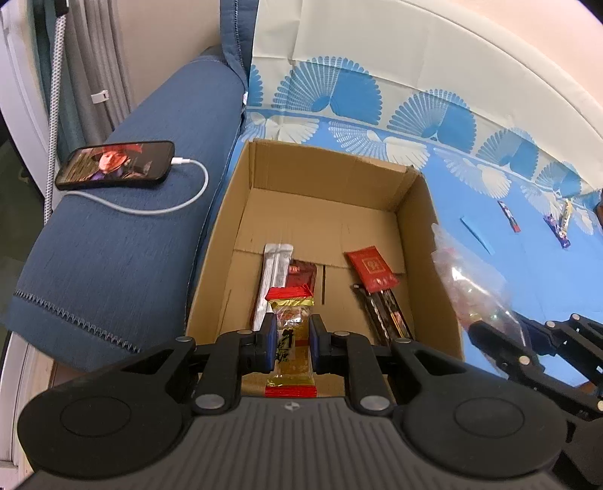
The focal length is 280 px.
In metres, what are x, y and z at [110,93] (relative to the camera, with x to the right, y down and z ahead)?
(-0.586, -0.500, 0.640)

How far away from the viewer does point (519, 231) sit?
0.543m

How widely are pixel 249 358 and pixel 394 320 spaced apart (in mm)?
299

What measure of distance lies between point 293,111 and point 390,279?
0.476 meters

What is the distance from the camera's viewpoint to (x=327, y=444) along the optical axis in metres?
0.046

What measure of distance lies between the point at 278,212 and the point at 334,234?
0.318 feet

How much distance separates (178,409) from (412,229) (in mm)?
425

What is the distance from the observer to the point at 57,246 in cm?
21.6

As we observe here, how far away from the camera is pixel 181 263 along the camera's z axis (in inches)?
11.97

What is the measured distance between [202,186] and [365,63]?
499mm

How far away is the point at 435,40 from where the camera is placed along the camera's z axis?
0.461 meters

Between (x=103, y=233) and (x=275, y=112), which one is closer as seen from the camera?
(x=103, y=233)

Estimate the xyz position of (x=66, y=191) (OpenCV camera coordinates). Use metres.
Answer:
(-0.284, -0.075, 0.256)

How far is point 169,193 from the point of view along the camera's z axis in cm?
29.5

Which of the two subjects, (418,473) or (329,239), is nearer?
(418,473)

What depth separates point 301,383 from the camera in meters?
0.145

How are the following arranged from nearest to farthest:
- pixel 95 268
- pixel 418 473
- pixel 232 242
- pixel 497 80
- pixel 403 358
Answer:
pixel 418 473
pixel 403 358
pixel 95 268
pixel 232 242
pixel 497 80

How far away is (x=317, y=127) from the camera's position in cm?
64.9

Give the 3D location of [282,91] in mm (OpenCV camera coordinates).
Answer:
(-30, -379, 588)

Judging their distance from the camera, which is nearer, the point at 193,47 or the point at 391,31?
the point at 391,31

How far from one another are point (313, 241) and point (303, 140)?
30.7 cm

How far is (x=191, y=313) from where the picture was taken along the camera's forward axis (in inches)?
9.37

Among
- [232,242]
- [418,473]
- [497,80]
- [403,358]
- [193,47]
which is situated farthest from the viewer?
[193,47]
